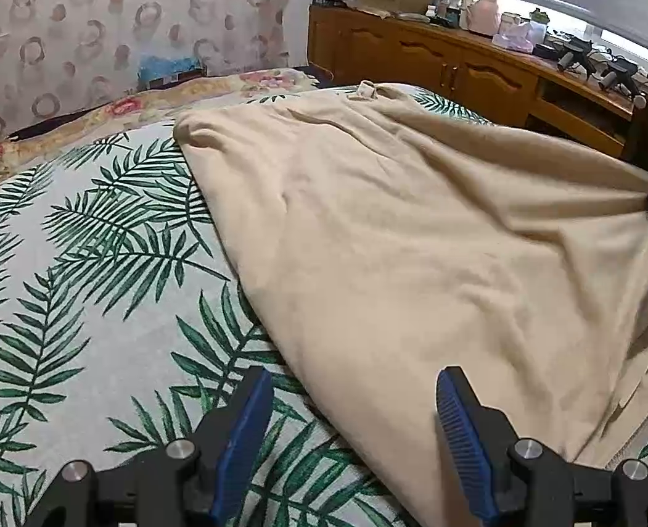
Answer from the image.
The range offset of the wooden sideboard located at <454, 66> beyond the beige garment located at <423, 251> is 1122 mm.
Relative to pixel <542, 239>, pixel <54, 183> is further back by 85 mm.
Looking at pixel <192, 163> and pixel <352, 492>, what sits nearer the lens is pixel <352, 492>.
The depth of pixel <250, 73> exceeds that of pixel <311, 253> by 1176 mm.
